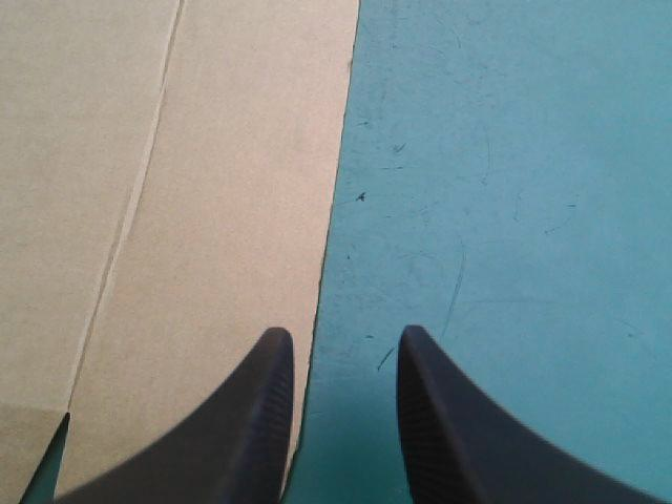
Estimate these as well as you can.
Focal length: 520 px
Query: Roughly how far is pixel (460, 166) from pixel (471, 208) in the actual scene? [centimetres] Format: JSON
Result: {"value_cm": 2.3}
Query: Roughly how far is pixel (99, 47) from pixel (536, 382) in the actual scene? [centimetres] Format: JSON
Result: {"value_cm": 28.1}
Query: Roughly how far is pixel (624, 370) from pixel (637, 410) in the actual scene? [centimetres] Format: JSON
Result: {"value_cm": 1.7}
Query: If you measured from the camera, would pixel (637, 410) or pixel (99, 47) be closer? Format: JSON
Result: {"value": "pixel (637, 410)"}
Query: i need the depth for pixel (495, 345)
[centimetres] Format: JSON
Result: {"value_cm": 23.1}
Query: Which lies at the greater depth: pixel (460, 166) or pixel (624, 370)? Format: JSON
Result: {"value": "pixel (460, 166)"}
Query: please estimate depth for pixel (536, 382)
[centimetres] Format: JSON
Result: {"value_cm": 22.5}
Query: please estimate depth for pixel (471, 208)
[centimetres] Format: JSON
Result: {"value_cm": 25.4}
